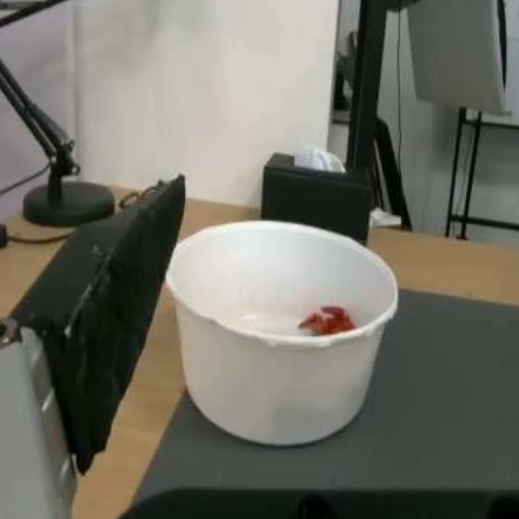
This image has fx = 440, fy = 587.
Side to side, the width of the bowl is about 7.3 inches.
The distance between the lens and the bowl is 14.4 inches.
